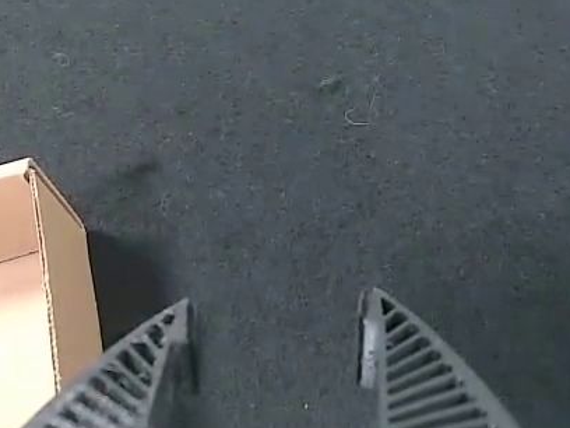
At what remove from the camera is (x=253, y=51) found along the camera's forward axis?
29.4 cm

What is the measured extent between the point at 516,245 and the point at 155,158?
148 millimetres

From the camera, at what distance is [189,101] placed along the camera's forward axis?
0.284 meters

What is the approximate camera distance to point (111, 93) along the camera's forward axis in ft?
0.960

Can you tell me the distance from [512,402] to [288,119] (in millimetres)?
140

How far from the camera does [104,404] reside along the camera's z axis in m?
0.100

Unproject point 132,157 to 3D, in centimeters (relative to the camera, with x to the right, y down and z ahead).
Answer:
(-6.6, -2.5, 27.3)

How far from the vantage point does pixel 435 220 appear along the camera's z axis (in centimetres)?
24.1

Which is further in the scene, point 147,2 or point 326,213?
point 147,2

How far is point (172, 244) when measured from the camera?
25.0cm

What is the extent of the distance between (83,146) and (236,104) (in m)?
0.071

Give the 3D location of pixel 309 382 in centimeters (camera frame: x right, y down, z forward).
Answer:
(0.8, 5.8, 21.7)

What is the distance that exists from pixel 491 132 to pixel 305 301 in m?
0.101

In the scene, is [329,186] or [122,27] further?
[122,27]

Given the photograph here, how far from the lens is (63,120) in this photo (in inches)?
11.33

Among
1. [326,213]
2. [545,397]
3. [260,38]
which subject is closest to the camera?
[545,397]

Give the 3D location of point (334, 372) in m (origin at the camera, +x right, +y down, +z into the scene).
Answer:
(0.017, 0.055, 0.218)

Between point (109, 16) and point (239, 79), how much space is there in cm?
8.3

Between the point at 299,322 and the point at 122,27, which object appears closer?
the point at 299,322

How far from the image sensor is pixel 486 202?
0.795 ft

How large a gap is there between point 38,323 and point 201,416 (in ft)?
0.245

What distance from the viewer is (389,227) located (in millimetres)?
242

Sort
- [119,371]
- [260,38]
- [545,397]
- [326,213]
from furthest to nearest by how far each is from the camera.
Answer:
1. [260,38]
2. [326,213]
3. [545,397]
4. [119,371]
